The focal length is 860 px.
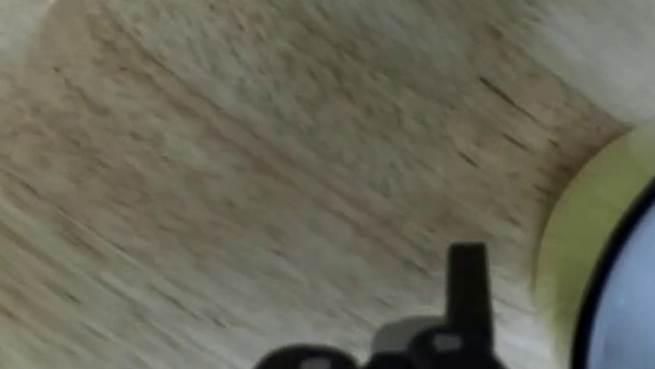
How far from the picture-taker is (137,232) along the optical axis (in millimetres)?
234

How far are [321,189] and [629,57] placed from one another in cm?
8.7

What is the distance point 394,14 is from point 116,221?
8.9cm

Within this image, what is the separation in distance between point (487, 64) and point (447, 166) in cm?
2.8

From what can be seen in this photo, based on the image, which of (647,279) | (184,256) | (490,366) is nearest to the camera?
(490,366)

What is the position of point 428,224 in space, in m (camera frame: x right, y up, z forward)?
(0.027, -0.011, 0.226)

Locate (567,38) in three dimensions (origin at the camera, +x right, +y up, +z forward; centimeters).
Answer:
(6.2, 3.8, 21.7)

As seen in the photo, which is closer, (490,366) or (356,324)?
(490,366)

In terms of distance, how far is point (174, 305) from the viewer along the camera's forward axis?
0.235m

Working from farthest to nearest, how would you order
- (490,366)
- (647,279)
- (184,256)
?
(184,256) → (647,279) → (490,366)

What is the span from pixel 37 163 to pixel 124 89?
0.029 m

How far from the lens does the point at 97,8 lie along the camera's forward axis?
0.750 ft

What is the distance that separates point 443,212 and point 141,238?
3.09 inches

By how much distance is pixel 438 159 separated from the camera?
223 millimetres

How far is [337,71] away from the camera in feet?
0.735

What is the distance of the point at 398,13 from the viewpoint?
8.69 inches

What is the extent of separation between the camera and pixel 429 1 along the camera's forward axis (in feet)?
0.720

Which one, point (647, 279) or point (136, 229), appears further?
point (136, 229)

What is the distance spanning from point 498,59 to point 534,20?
0.013 metres

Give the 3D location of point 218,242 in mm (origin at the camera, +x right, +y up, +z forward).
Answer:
(-28, -15, 232)

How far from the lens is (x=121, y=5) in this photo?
228 millimetres

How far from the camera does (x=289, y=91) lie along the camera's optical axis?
0.226 metres

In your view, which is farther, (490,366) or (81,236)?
(81,236)
